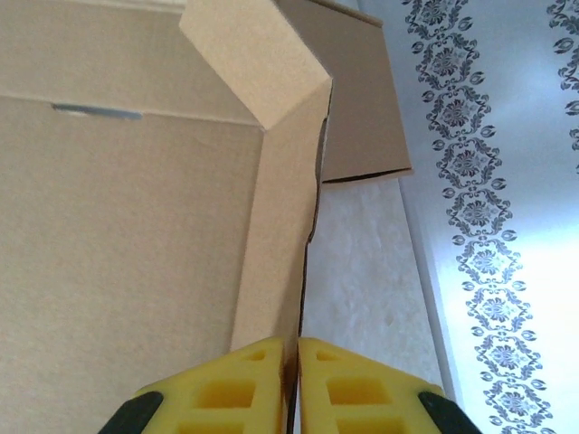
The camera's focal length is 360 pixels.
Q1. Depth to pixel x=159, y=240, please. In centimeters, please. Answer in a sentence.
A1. From the viewpoint of this photo, pixel x=159, y=240 is 13.8 centimeters away.

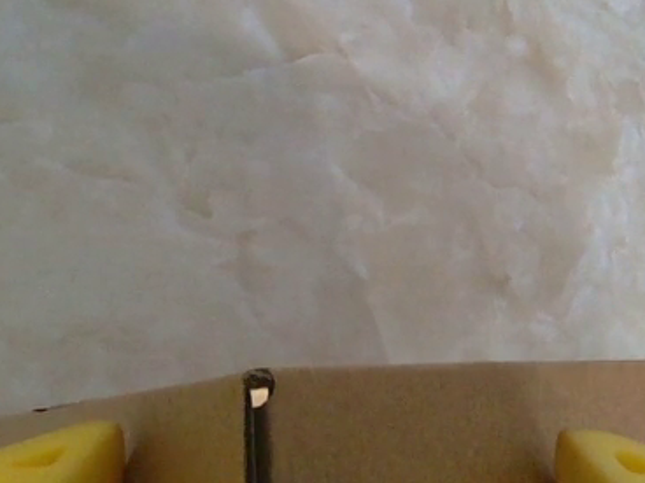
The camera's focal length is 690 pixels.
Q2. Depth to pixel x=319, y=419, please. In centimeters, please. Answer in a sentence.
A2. From the viewpoint of this photo, pixel x=319, y=419 is 7.8 centimeters away.

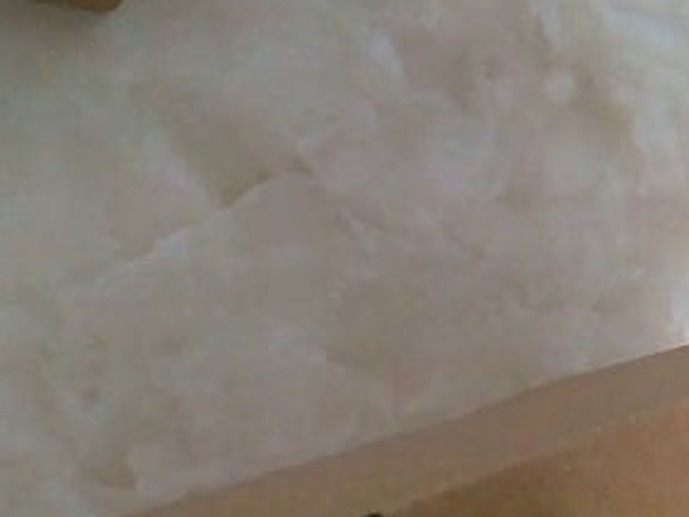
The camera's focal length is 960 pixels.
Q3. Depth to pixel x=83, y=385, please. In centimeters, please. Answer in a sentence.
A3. From the viewpoint of this photo, pixel x=83, y=385 is 22.2 centimeters away.

